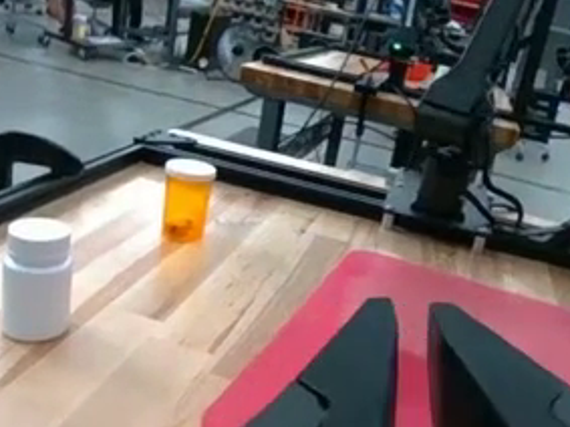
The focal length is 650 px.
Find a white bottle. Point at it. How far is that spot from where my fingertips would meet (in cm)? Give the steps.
Where the fingertips would meet: pixel (420, 338), depth ≈ 11.0 cm
White bottle: pixel (39, 236), depth ≈ 39.3 cm
Ahead = object depth - fingertip depth = 39.3 - 11.0 = 28.3 cm
Right of the fingertips ≈ -20.4 cm
Down from the fingertips ≈ -1.1 cm
Total distance = sqrt(ahead^2 + right^2 + down^2) = sqrt(28.3^2 + (-20.4)^2 + (-1.1)^2) = 34.9 cm
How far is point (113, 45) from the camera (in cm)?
461.2
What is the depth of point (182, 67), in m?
4.635
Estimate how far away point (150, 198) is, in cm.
67.8
